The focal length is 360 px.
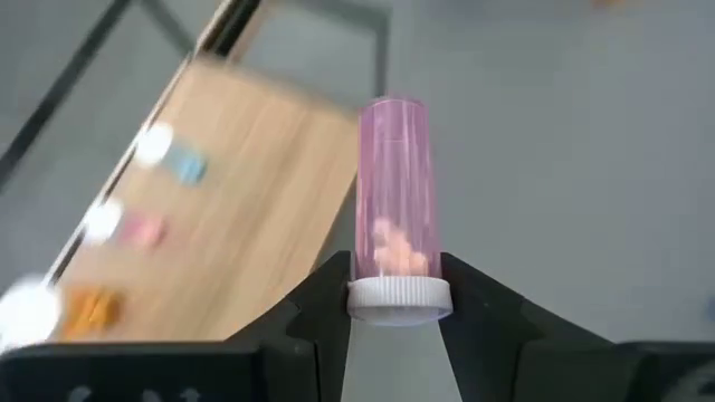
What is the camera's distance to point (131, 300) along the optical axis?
0.30 meters

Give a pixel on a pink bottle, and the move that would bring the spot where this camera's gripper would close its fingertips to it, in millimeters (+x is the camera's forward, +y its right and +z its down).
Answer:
(393, 190), offset (-12, -1, -23)

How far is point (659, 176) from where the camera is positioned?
34.8cm

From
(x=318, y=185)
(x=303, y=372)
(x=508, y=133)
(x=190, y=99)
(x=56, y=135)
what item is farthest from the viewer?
(x=56, y=135)

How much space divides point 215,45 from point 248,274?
25.3 centimetres

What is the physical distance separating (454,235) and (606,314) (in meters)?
0.15

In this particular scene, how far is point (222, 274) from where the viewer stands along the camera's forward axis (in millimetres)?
302

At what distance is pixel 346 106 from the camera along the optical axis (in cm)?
37.9

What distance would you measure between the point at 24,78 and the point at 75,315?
161.3 centimetres

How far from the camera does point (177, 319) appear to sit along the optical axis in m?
0.29

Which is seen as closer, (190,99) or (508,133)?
(190,99)

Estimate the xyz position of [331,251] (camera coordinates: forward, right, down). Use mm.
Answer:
(344, -28, 45)

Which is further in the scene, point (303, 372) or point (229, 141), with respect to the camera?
point (229, 141)

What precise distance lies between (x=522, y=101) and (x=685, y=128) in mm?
161

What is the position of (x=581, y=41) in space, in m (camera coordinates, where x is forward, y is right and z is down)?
(0.383, 0.236, -0.174)

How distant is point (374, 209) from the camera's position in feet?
0.32

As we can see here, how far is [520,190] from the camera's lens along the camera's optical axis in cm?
35.1

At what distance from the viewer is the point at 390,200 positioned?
0.316 feet
